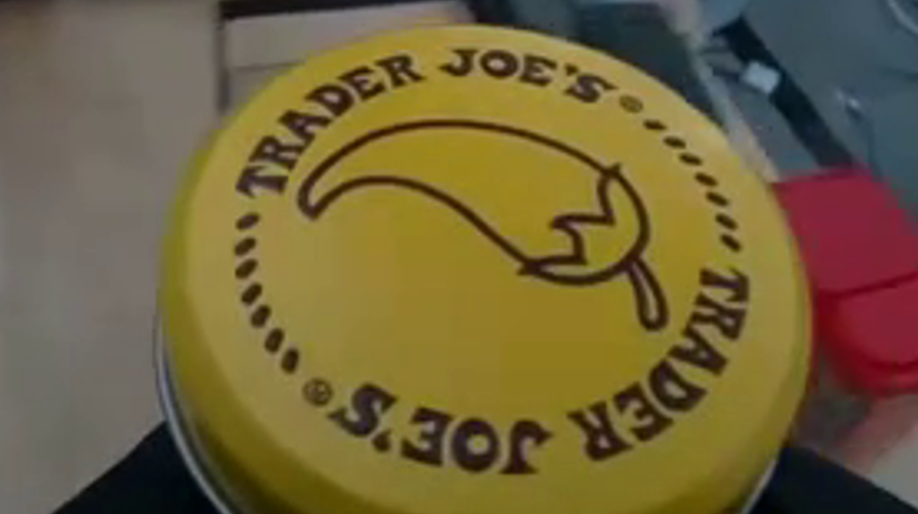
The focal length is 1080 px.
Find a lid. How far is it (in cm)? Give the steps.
Pixel: (485, 283)
Edge pixels: (164, 324), (806, 324)
Size in the image = 806 - 164 = 642 px
Actual size ≈ 4.5 cm
Distance from the camera = focal length * actual size / size in the image = 1080 * 4.5 / 642 = 7.6 cm
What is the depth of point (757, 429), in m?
0.07
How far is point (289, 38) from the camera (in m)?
0.67
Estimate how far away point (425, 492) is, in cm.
6.8
